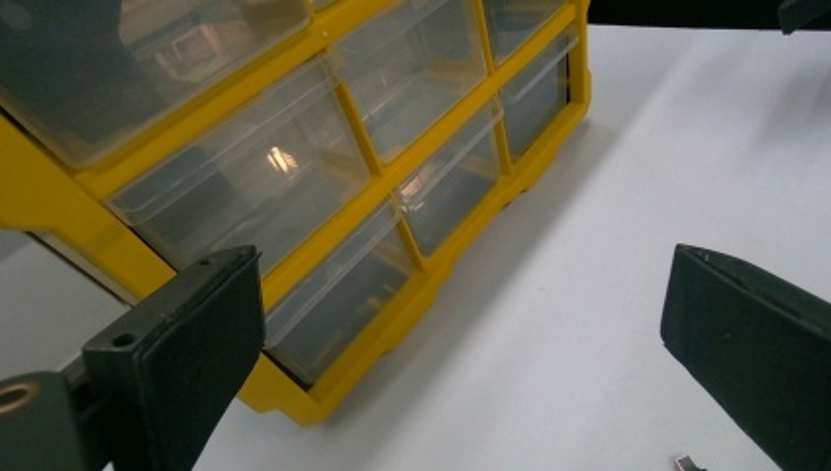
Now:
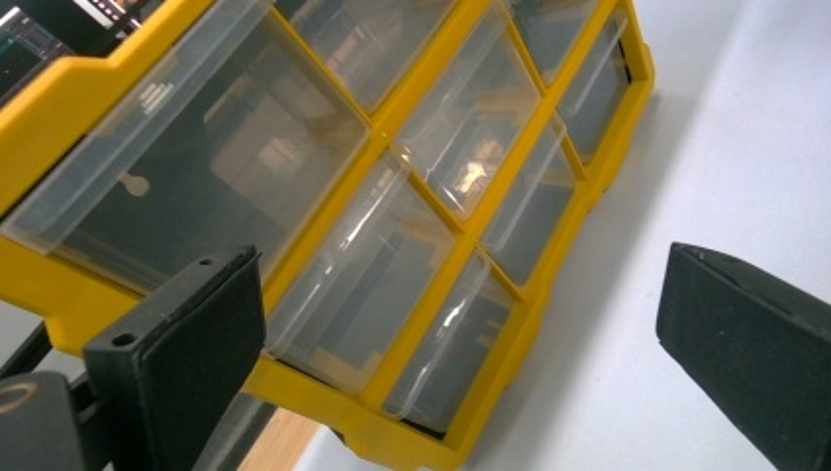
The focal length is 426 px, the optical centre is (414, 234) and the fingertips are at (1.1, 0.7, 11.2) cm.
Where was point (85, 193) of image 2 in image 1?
out of view
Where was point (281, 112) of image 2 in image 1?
out of view
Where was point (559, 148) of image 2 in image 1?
[492, 131]
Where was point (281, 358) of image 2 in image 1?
[134, 227]
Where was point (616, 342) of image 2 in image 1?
[502, 328]
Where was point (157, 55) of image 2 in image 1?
out of view
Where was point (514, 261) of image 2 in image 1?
[423, 232]
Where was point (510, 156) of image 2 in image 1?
[445, 118]
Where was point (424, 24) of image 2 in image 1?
out of view
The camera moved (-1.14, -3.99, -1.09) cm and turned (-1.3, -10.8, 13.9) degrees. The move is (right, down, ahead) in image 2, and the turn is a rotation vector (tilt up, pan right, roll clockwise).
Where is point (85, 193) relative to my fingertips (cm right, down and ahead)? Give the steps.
Match in image 1: out of view, so can't triangulate
Depth ≈ 12.6 cm
Right of the camera ≈ -9.9 cm
Down from the camera ≈ -1.2 cm
From the fingertips = (right, down, depth) - fingertips = (-9.9, -1.2, 12.6) - (1.1, 0.7, 11.2) = (-11.0, -1.9, 1.4) cm
Between the fingers? no
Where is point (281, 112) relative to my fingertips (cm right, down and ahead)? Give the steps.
Match in image 1: out of view, so can't triangulate
Depth ≈ 17.8 cm
Right of the camera = (x - centre x) · depth / focal length = (281 - 414) · 17.8 / 426 = -5.6 cm
Down from the camera = (y - centre y) · depth / focal length = (112 - 234) · 17.8 / 426 = -5.1 cm
From the fingertips = (right, down, depth) - fingertips = (-5.6, -5.1, 17.8) - (1.1, 0.7, 11.2) = (-6.7, -5.8, 6.6) cm
Between the fingers? no
